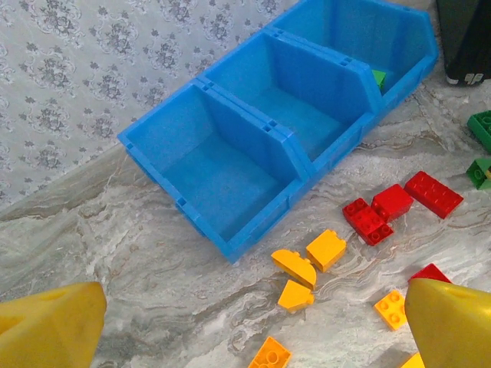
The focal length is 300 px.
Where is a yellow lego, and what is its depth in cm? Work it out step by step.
Location: (326, 249)
Opposite edges: (316, 237), (337, 260)
Size in the image = sqrt((337 - 316)^2 + (260 - 237)^2) = 31 px
True size ≈ 3.7 cm
Depth = focal length * true size / size in the image = 300 * 3.7 / 31 = 35.8 cm
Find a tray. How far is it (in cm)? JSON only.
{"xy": [231, 249], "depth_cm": 36.7}
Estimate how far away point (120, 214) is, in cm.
50.7
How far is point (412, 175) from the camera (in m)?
0.435
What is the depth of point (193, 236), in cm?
45.6
